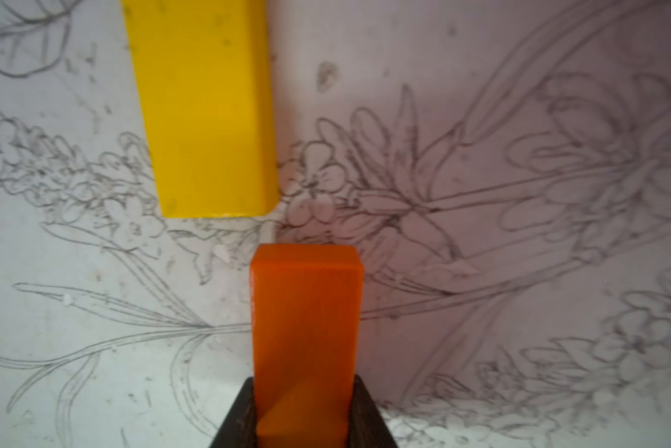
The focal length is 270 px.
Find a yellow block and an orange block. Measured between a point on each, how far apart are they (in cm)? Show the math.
Yellow block: pixel (206, 110), depth ≈ 7.0 cm
Orange block: pixel (305, 320), depth ≈ 7.3 cm
Difference across the image ≈ 5.7 cm
Depth difference = 7.3 − 7.0 = 0.3 cm
Straight-line distance = √(difference across the image² + depth difference²) = √(5.7² + 0.3²) = 5.7 cm
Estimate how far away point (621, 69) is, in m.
0.06
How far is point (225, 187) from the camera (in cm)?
7.5
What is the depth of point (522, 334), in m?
0.08
